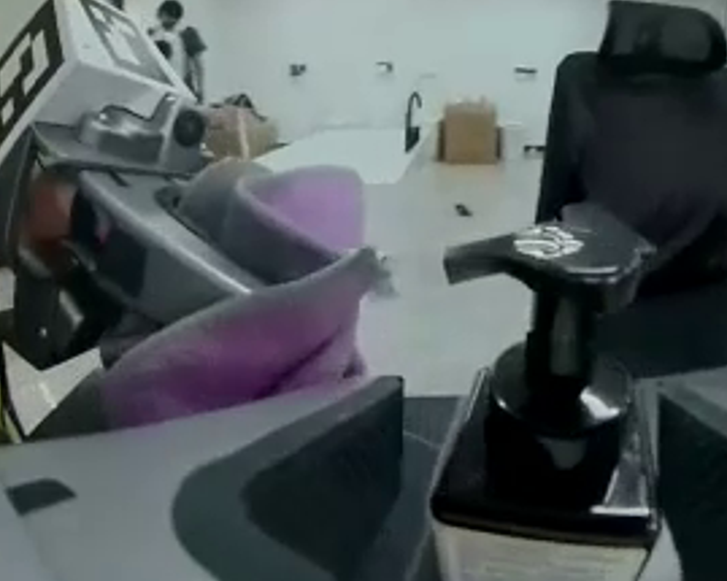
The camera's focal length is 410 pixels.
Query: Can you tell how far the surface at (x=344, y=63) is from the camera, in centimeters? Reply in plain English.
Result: The surface at (x=344, y=63) is at a depth of 471.5 centimeters.
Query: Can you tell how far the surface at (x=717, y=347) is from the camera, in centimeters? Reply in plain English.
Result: The surface at (x=717, y=347) is at a depth of 60.7 centimeters.
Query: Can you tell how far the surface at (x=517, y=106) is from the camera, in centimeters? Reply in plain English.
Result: The surface at (x=517, y=106) is at a depth of 439.0 centimeters.
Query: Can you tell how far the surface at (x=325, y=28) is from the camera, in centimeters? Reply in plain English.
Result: The surface at (x=325, y=28) is at a depth of 456.2 centimeters.
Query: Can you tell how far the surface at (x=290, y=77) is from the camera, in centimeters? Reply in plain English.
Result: The surface at (x=290, y=77) is at a depth of 497.3 centimeters.
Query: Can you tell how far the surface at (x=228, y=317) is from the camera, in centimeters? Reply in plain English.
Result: The surface at (x=228, y=317) is at a depth of 13.9 centimeters.
